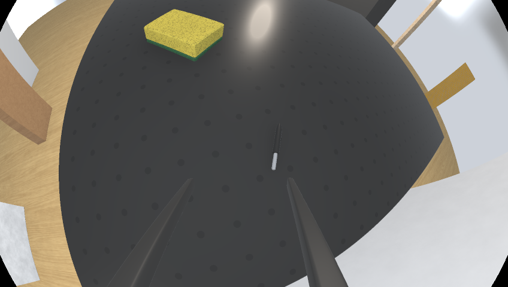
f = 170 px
In the picture from the camera on the wrist, what's the up/down difference between point 406,190 and the gripper's direction line? Use a full sentence.
Answer: In the tool frame, the up-or-down offset from the tool line to point 406,190 is 3.4 in down.
how to center the jaws on the sponge? left or right, up or down, how much
Use a full sentence.
Answer: The planar move that aligns the end effector with the sponge is 3.2 in left and 5.4 in up.
How far must the end effector travel sideways and vertically to aim directly at point 102,107? Use a full sentence.
Answer: The planar move that aligns the end effector with point 102,107 is 7.0 in left and 2.2 in up.
How far left/right, up/down and in/out from the fingertips is point 206,94? Use a full sentence.
Answer: My fingers reach point 206,94 once I move 1.8 in left, 2.1 in up and 3.8 in forward.
